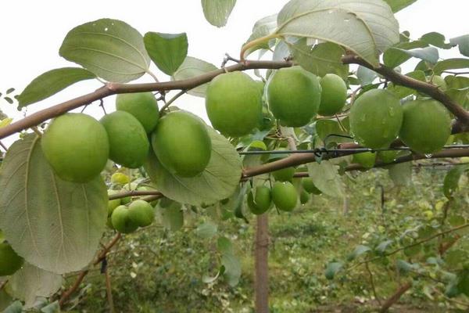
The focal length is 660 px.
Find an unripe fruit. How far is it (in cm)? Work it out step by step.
Position in the image: (76, 147)
Endpoints: (59, 116), (93, 178)
Size in the image = sqrt((93 - 59)**2 + (178 - 116)**2) = 71 px
Real size ~ 4.4 cm
Distance = focal length * real size / size in the image = 660 * 4.4 / 71 = 40.9 cm
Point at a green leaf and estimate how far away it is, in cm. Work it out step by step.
Position in the image: (204, 182)
Endpoints: (157, 188), (240, 165)
Size in the image = sqrt((240 - 157)**2 + (188 - 165)**2) = 86 px
Real size ~ 6.7 cm
Distance = focal length * real size / size in the image = 660 * 6.7 / 86 = 51.4 cm
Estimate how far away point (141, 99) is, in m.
0.469
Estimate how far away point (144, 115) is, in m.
0.468
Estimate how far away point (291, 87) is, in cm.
47.9
